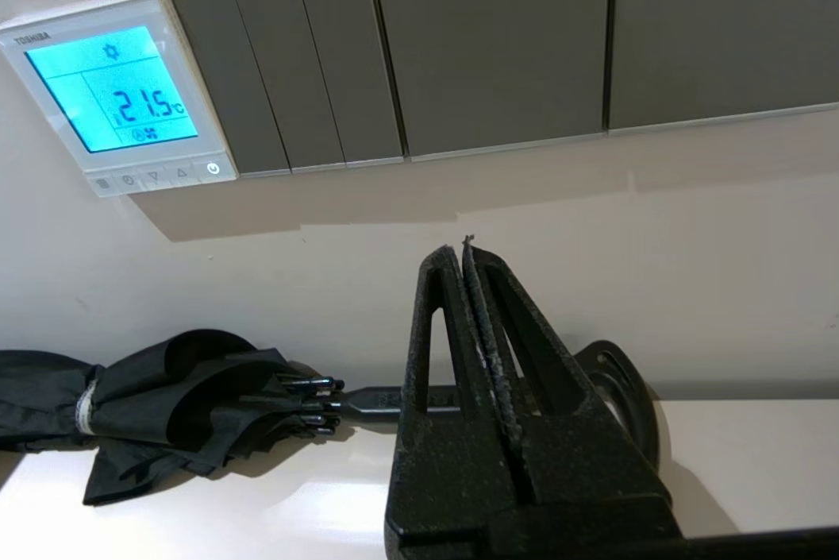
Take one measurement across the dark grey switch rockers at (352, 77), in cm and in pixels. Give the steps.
Actual size ~ 2.7 cm
Endpoints: (325, 83), (386, 71)
Size in the image = sqrt((386 - 325)**2 + (83 - 71)**2) = 62 px
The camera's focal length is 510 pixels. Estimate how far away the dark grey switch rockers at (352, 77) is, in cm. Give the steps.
Distance = focal length * actual size / size in the image = 510 * 2.7 / 62 = 22.2 cm
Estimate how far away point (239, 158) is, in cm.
25.0
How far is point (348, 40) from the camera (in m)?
0.203
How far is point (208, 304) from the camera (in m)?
0.348
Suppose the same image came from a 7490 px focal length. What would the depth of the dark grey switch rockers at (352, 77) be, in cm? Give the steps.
Distance = focal length * actual size / size in the image = 7490 * 2.7 / 62 = 326.2 cm
